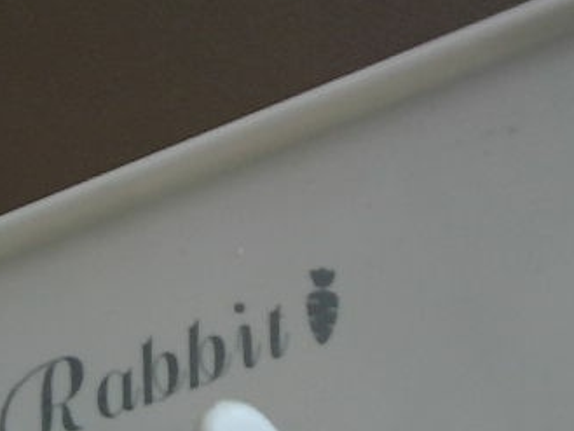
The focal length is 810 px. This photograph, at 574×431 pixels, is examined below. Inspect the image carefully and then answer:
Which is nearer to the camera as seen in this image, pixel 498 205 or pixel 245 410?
pixel 245 410

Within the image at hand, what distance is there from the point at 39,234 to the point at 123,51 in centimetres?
4.8

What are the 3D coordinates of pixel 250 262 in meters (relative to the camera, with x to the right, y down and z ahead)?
(-0.009, 0.011, 0.192)

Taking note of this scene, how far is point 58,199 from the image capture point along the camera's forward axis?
183 millimetres

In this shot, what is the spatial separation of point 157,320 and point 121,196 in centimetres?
3.2

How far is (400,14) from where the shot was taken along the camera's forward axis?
0.607 ft

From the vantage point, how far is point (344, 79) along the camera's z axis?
7.28 inches

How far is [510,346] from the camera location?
0.197 metres

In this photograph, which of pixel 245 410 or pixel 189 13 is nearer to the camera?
pixel 245 410

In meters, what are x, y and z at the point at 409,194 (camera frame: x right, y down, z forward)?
(0.028, -0.005, 0.190)

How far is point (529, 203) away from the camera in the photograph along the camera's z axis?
19.1 centimetres

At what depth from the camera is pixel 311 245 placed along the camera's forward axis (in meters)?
0.192

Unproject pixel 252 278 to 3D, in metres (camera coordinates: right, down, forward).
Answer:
(-0.008, 0.015, 0.193)

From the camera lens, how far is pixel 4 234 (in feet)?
0.617

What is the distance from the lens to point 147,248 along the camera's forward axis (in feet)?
0.627

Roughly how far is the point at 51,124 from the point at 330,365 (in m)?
0.089

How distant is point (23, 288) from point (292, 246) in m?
0.067

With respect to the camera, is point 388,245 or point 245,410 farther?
point 388,245

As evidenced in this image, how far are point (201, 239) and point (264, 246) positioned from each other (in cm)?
1.5

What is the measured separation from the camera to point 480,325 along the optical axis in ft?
0.642

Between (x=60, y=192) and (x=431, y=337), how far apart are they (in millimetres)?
94
